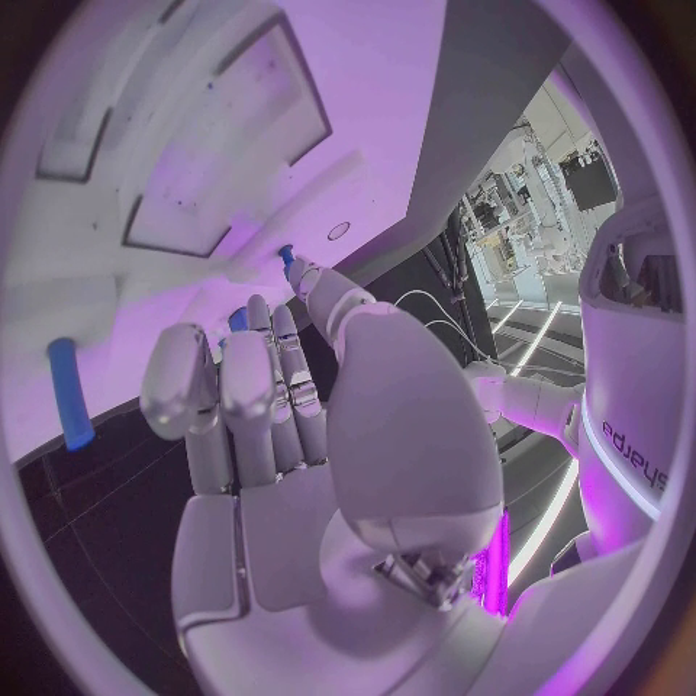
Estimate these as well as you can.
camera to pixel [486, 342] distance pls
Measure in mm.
1218 millimetres
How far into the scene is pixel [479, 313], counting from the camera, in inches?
47.0 inches
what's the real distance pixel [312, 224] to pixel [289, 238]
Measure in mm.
19 millimetres
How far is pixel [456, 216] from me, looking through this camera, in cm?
50.8 centimetres
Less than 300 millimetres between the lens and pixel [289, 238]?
yes
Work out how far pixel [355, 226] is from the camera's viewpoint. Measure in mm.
178 millimetres
